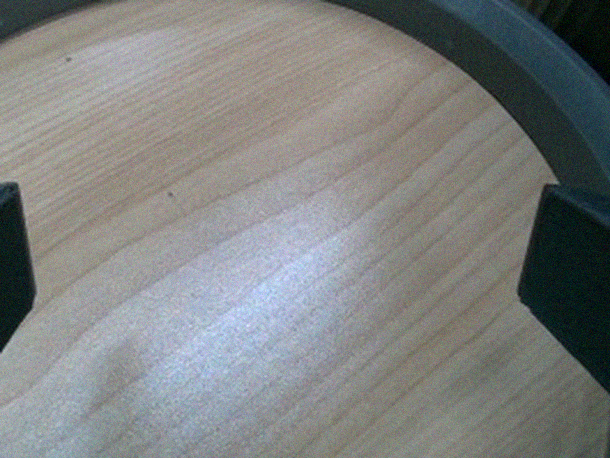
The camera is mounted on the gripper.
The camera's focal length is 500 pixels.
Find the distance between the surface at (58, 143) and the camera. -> 15.2 centimeters from the camera.
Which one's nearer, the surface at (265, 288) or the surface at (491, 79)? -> It looks like the surface at (265, 288) is nearer.
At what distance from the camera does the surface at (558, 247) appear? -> Roughly 9.0 centimeters.
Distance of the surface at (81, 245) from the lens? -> Roughly 13.7 centimeters.
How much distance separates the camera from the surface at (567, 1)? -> Looks like 16.2 centimeters.
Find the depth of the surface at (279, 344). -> Around 13.1 centimeters.
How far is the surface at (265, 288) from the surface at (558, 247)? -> roughly 7.3 centimeters
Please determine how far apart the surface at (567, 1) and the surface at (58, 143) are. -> About 16.6 centimeters apart.
